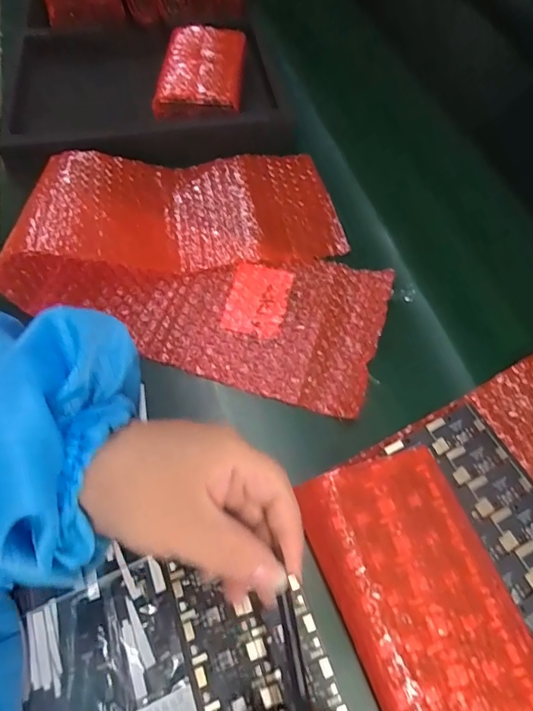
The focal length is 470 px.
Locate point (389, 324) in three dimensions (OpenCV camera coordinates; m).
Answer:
(0.103, -0.028, 0.391)

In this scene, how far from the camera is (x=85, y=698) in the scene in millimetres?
272

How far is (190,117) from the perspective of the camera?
466mm

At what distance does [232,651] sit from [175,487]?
14.5 cm

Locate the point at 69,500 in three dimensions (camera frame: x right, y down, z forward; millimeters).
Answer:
(-80, 58, 195)

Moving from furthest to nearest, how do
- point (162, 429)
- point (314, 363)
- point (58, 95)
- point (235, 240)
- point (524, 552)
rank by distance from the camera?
1. point (58, 95)
2. point (235, 240)
3. point (314, 363)
4. point (524, 552)
5. point (162, 429)

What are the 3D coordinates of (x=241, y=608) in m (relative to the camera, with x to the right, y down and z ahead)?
(-0.015, 0.149, 0.294)

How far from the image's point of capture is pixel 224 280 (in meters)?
0.403

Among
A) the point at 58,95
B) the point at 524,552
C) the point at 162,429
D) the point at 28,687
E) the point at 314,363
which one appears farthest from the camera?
the point at 58,95

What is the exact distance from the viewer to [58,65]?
0.617 m

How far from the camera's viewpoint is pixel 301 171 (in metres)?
0.467

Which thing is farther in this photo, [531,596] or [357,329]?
[357,329]

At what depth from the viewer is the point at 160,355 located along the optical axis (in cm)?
37.1

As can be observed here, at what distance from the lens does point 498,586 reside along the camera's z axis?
29.2cm

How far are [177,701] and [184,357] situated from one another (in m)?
0.211

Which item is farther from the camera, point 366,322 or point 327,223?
point 327,223

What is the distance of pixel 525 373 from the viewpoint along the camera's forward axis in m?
0.360

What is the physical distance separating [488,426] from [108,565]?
27.3 cm

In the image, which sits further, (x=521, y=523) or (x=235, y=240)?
(x=235, y=240)

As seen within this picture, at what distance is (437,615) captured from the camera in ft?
0.905

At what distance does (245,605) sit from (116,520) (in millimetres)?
136

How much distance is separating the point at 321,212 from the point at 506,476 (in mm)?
269

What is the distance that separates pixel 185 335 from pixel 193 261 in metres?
0.072
